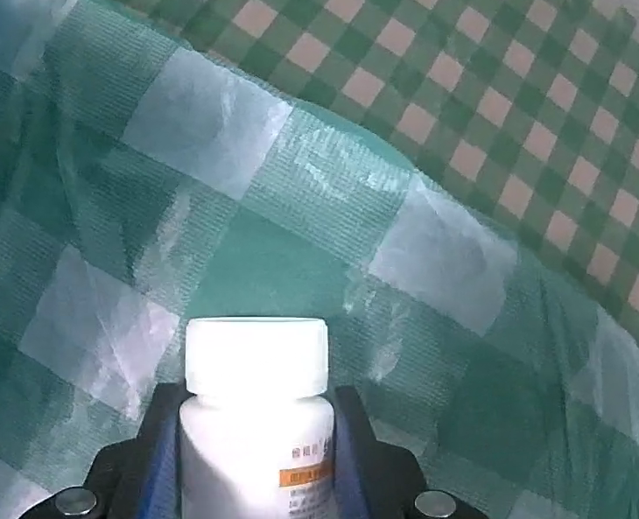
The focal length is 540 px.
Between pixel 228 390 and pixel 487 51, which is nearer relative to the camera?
pixel 228 390

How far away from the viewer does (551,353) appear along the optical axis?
13.5cm

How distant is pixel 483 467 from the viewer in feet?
0.430

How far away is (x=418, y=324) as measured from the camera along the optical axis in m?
0.131

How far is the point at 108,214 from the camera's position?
123 millimetres

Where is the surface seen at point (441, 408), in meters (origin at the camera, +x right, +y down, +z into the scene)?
(0.031, 0.037, 0.130)

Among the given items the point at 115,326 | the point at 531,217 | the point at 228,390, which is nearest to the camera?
the point at 228,390

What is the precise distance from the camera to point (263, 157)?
0.419ft

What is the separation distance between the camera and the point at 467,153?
1.637ft

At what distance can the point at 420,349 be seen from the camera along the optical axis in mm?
130

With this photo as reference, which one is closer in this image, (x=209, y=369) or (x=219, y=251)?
(x=209, y=369)

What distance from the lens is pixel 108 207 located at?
123 mm

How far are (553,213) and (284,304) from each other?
45.5 centimetres

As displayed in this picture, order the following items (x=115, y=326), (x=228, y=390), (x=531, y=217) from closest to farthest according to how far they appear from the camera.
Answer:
1. (x=228, y=390)
2. (x=115, y=326)
3. (x=531, y=217)

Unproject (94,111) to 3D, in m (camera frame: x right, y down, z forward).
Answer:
(-0.056, -0.038, 0.124)

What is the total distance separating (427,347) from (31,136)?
11.3cm

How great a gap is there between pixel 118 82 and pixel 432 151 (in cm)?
40.4

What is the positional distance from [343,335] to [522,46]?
0.502m

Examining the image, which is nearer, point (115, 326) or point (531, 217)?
point (115, 326)

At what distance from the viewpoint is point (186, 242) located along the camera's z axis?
125 millimetres

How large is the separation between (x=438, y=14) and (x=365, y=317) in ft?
1.544

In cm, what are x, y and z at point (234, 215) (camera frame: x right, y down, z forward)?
(-2.0, -1.0, 12.6)
